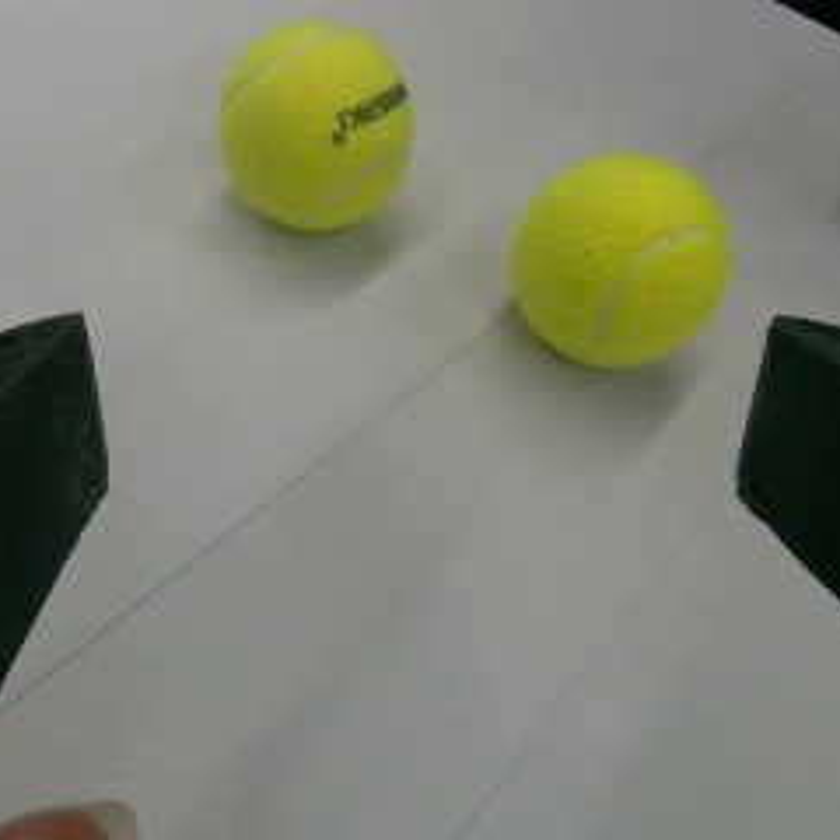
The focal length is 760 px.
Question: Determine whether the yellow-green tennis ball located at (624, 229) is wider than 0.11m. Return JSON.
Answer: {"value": false}

